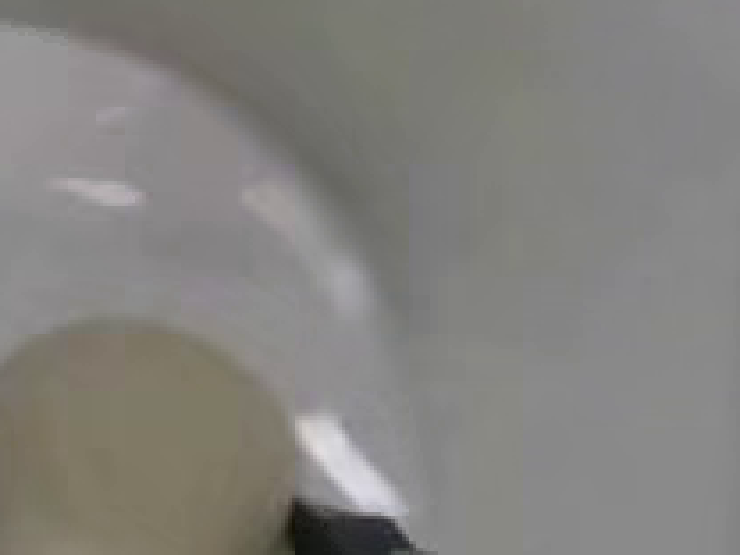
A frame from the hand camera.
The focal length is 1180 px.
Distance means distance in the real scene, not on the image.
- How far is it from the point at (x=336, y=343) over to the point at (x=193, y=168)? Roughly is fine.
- Around 8 centimetres, point to point.
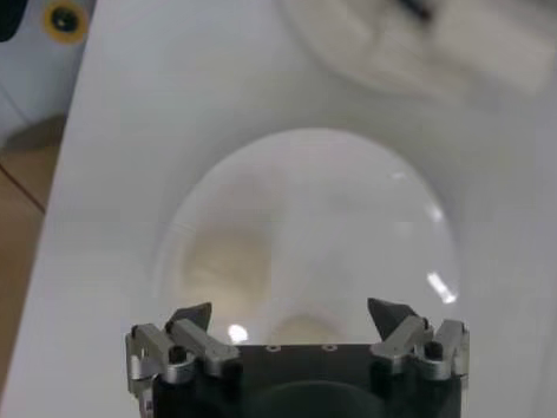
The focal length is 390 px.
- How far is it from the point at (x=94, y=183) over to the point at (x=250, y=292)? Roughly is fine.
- Around 17 centimetres, point to point.
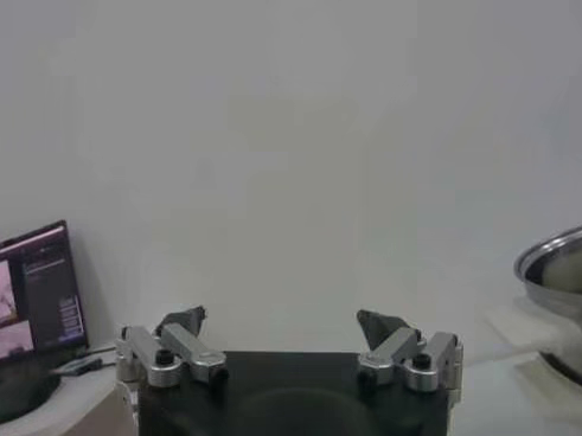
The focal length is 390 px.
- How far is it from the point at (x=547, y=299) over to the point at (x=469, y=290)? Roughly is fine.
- Around 36 centimetres, point to point.
